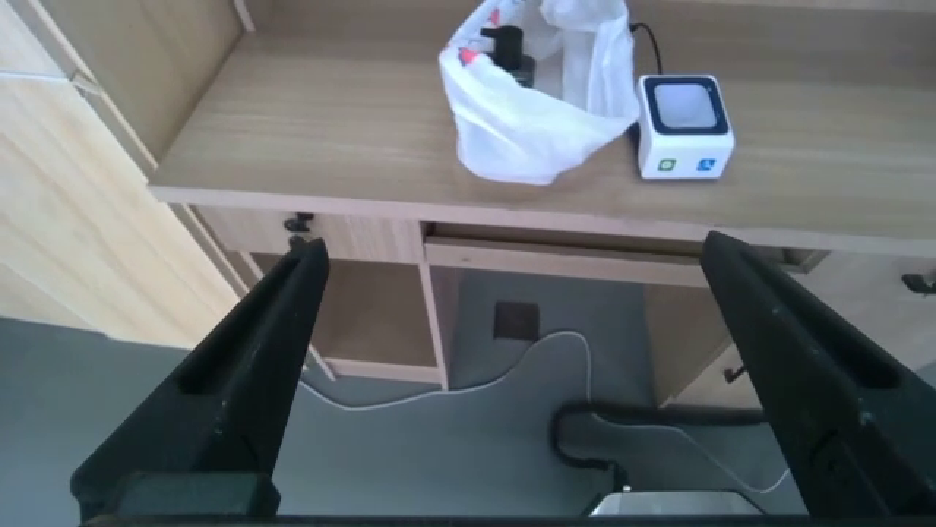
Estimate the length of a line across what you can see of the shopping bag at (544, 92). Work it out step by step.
Physical size ≈ 20.5 cm
Edges: (445, 92), (635, 92)
Apparent size = 635 - 445 = 190 px
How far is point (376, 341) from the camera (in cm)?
102.1
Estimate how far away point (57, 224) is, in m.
0.70
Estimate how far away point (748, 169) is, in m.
0.54
